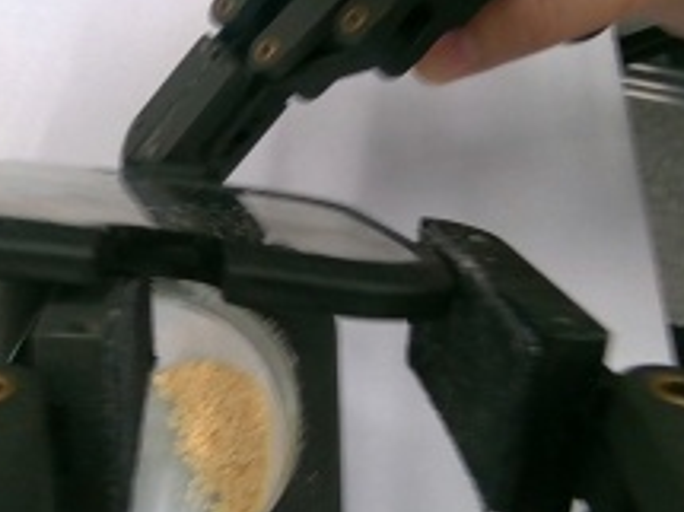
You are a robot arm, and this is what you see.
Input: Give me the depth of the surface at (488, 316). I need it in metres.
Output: 0.084
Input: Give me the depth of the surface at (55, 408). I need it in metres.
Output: 0.072
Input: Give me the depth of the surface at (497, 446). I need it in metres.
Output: 0.083
